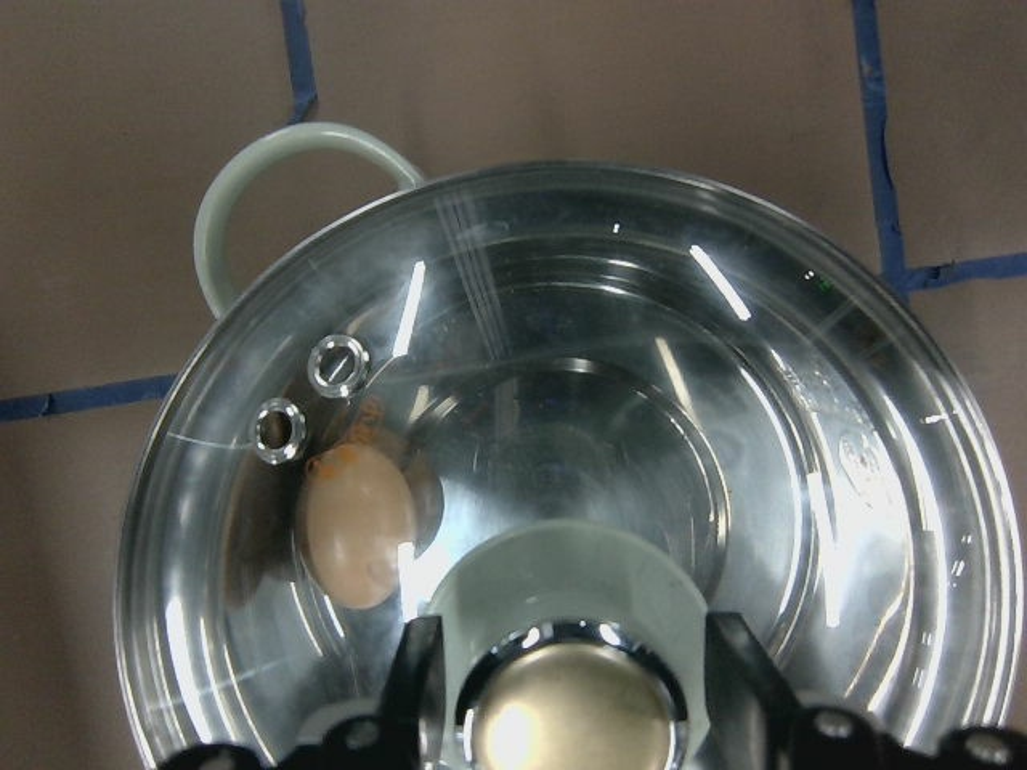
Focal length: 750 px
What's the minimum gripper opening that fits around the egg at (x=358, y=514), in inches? Approximately 1.6 in.
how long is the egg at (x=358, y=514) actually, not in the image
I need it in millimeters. Approximately 58 mm.
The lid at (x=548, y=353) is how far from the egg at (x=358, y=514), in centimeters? Approximately 9.0 cm.
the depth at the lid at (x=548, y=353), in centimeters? Approximately 27.9 cm.
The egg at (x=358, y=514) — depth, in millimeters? Approximately 260 mm.
